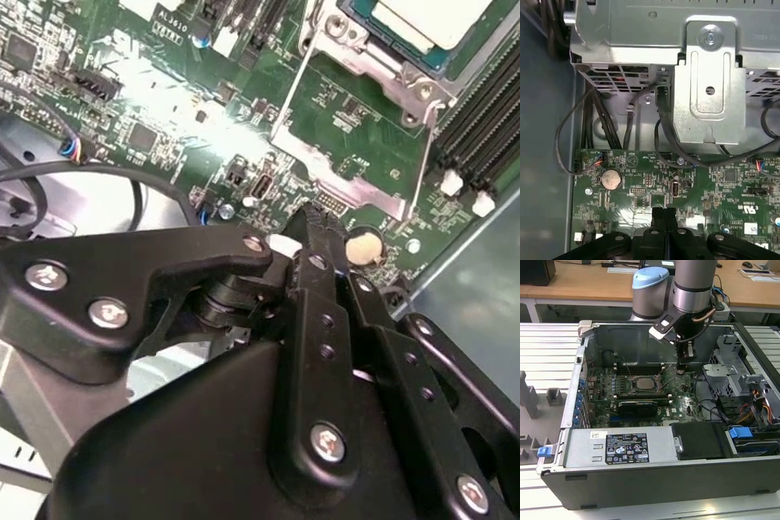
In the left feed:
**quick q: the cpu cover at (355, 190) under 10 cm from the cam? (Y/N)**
N

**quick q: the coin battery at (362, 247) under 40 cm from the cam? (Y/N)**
Y

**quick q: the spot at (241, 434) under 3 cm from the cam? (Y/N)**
N

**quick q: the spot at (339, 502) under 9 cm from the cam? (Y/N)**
Y

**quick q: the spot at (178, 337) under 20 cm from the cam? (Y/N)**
Y

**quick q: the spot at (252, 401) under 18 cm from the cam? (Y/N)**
Y

